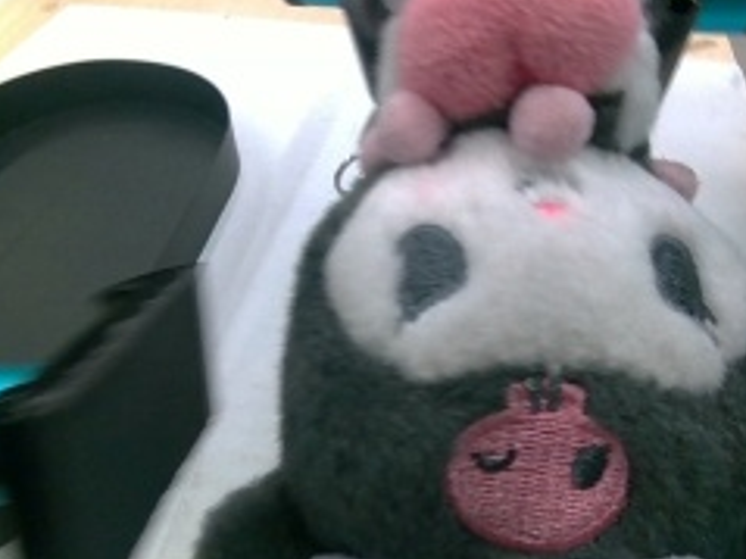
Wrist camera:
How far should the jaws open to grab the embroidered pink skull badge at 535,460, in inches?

0.6 in or so.

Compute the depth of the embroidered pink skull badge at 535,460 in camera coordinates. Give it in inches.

2.6 in or so.

